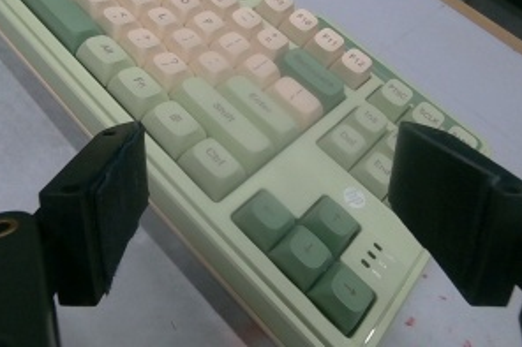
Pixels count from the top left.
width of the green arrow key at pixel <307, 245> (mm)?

Somewhere near 17 mm.

